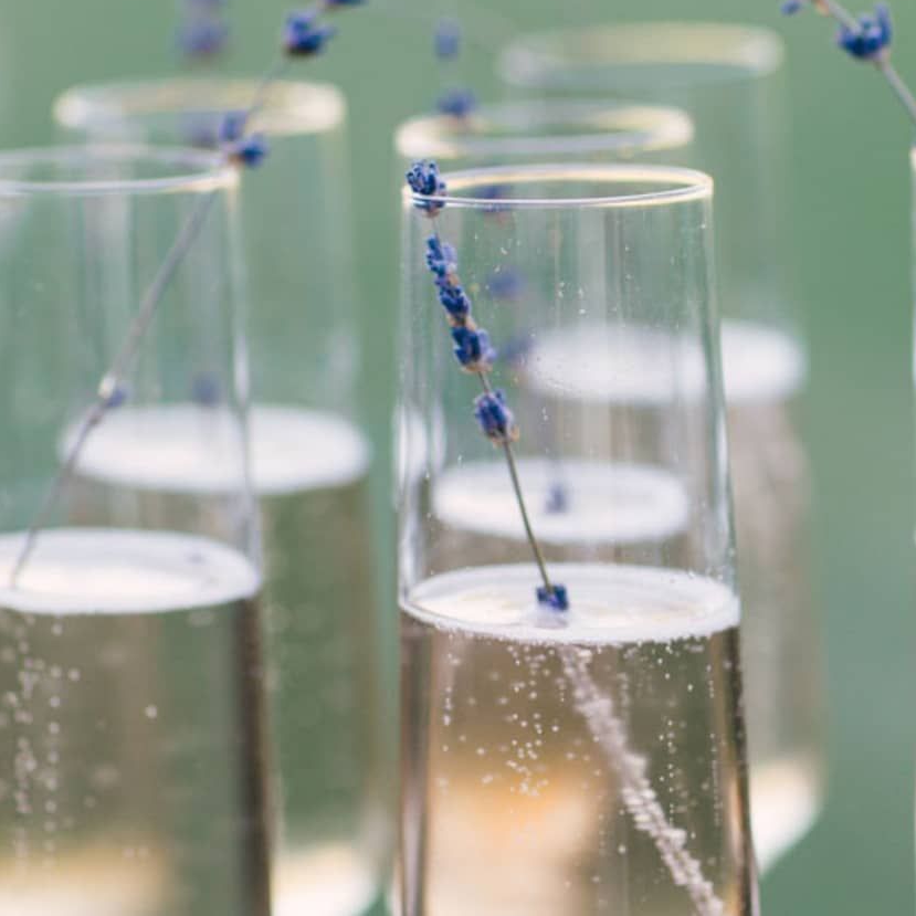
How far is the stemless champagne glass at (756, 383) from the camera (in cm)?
98.7
